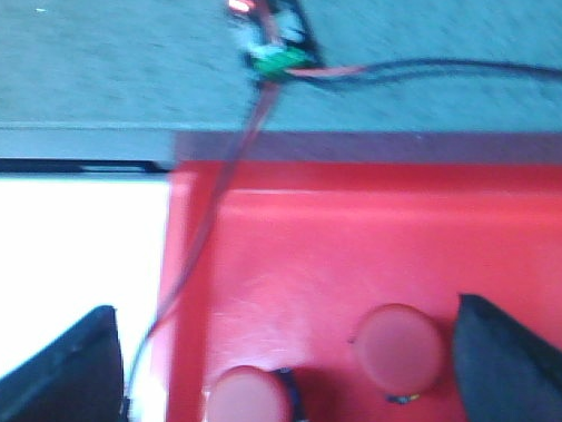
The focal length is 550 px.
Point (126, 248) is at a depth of 340mm.
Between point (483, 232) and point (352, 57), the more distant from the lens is point (483, 232).
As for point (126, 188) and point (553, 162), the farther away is point (126, 188).
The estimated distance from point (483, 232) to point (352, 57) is 134mm.
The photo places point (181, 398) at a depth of 294mm.
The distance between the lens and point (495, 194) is 317mm.
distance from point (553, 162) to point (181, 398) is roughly 223mm
